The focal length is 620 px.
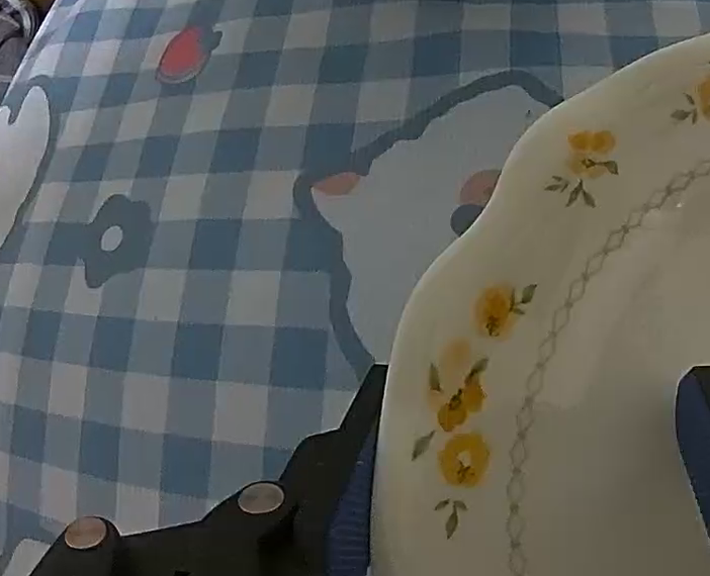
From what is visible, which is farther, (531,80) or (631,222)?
(531,80)

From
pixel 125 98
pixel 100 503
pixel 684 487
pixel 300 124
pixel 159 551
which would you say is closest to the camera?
pixel 159 551

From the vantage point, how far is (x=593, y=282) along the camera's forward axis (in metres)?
0.12

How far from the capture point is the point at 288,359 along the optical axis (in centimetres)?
15.0

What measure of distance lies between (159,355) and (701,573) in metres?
0.14

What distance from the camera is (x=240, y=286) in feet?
0.53

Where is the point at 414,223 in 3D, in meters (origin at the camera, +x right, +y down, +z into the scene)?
(0.015, -0.016, 0.152)

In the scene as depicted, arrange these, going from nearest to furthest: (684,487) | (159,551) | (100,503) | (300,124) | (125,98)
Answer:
1. (159,551)
2. (684,487)
3. (100,503)
4. (300,124)
5. (125,98)

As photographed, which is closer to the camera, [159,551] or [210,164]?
[159,551]

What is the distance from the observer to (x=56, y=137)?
20.3 cm

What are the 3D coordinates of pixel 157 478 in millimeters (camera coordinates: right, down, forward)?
(-53, 48, 149)

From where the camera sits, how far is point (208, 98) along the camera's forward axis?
0.19 metres

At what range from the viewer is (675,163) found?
0.380 feet

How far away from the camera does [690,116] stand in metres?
0.11

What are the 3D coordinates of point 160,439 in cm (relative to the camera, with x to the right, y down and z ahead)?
(-5.2, 3.9, 15.2)

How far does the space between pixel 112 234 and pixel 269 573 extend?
0.427 feet

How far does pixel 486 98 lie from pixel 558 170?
56 millimetres

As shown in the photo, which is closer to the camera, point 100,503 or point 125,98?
point 100,503

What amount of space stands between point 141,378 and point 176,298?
23 millimetres

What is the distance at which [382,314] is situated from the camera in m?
0.15

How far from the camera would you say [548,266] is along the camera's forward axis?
0.11m

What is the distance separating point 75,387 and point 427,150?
119mm
